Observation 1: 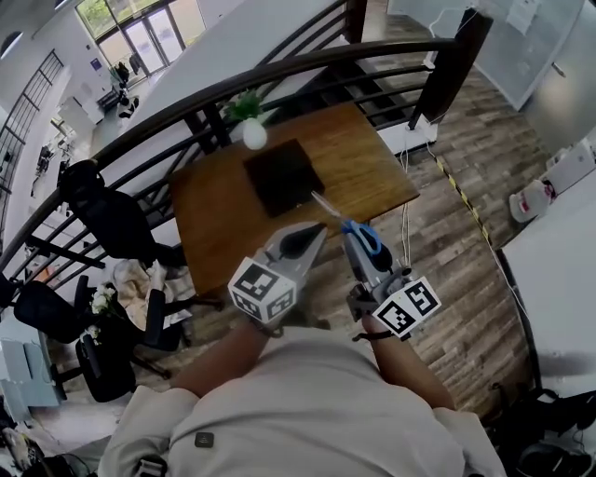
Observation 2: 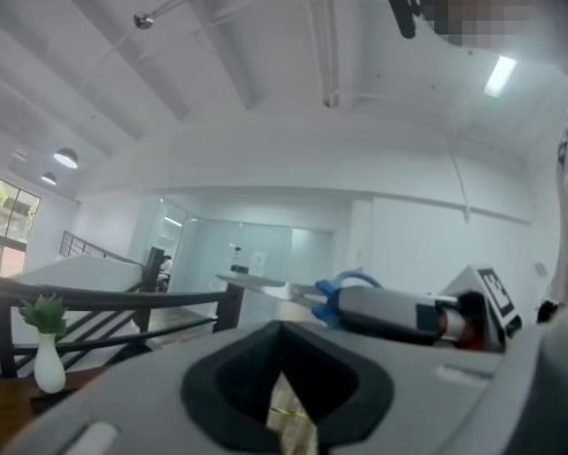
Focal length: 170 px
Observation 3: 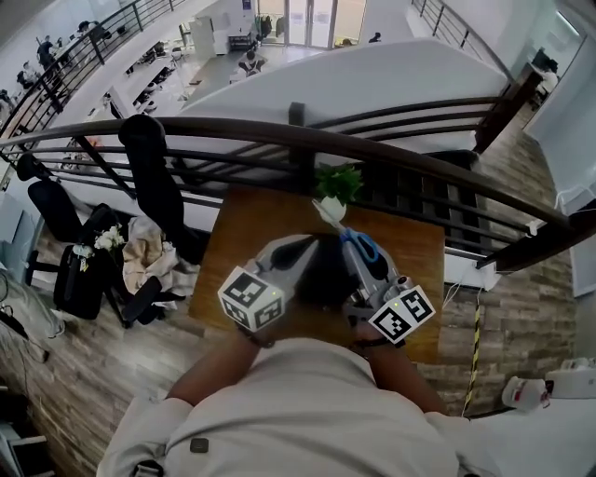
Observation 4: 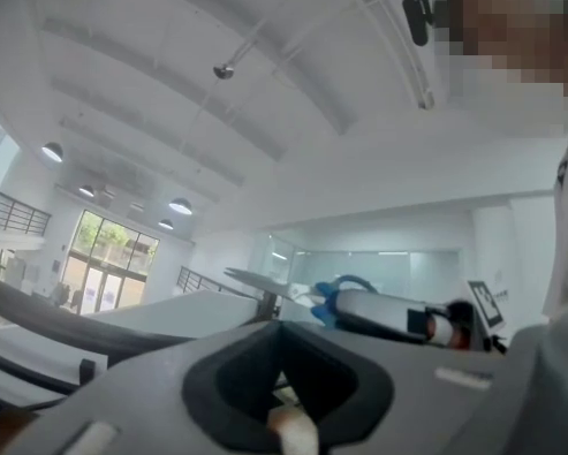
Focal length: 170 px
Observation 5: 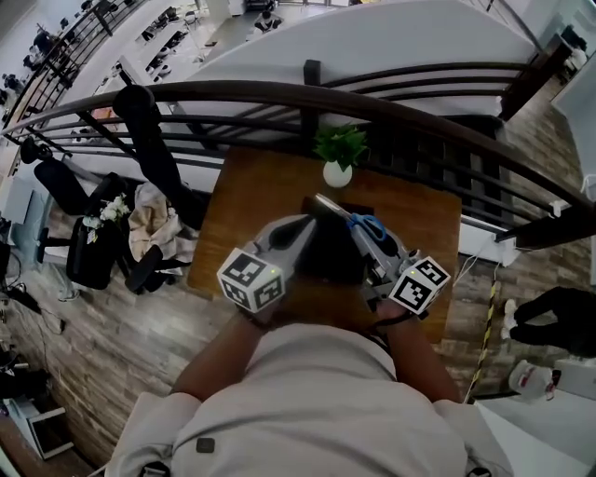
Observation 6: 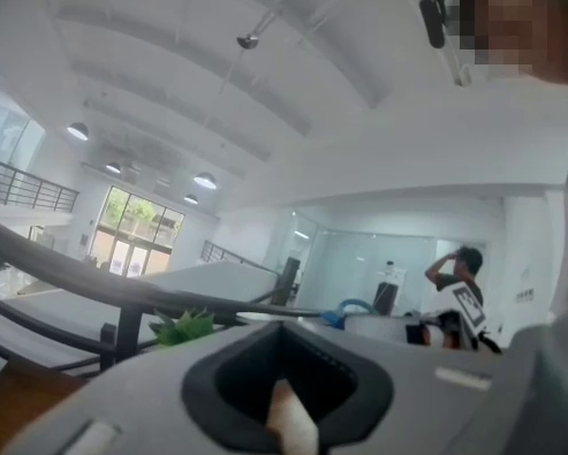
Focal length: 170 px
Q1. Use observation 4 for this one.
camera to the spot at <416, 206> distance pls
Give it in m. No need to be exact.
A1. 1.4

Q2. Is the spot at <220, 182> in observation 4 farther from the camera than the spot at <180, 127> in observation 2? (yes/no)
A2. Yes

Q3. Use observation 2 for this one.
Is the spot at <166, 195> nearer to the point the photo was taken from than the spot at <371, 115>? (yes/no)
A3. No

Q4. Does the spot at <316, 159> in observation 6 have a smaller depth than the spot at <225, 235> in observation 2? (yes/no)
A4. Yes

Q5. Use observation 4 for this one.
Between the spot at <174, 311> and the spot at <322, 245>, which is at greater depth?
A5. spot at <322, 245>

